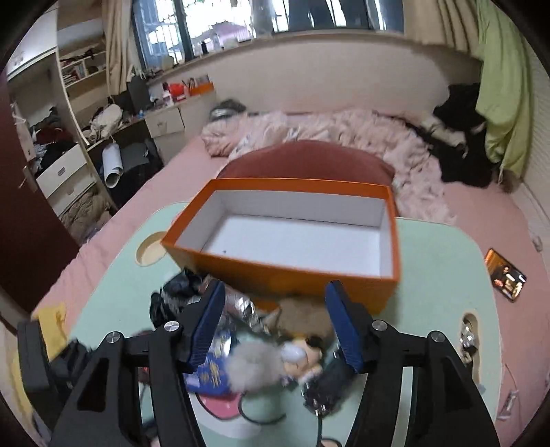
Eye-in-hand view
Which has the larger distance to the camera, pixel (x=342, y=297) or pixel (x=416, y=322)?
pixel (x=416, y=322)
Range to pixel (x=224, y=189)? In cm, please. Just the number.
29.7
distance pixel (x=155, y=146) and pixel (x=317, y=390)
In cm, please. Just the number.
177.0
Between pixel (x=161, y=181) and pixel (x=224, y=189), how far is it? In cm, please. Just the number.
81.3
Which lies at the greater depth: pixel (x=155, y=146) or pixel (x=161, y=181)?
pixel (x=155, y=146)
Pixel (x=342, y=297) and pixel (x=416, y=322): distance? In cm, please. Just the number.
14.8
